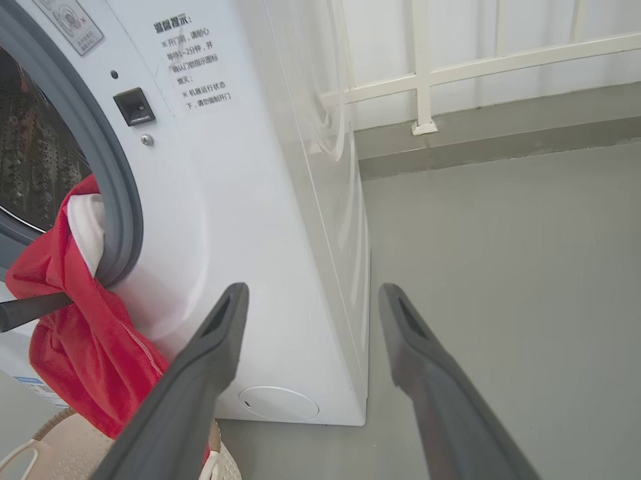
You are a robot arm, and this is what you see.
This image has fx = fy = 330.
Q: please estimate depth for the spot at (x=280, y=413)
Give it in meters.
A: about 0.428 m
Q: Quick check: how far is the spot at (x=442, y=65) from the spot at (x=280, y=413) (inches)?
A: about 36.2 in
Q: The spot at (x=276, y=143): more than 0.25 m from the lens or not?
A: no
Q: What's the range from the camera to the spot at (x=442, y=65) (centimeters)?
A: about 88.6 cm
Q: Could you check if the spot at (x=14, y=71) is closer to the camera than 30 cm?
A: no
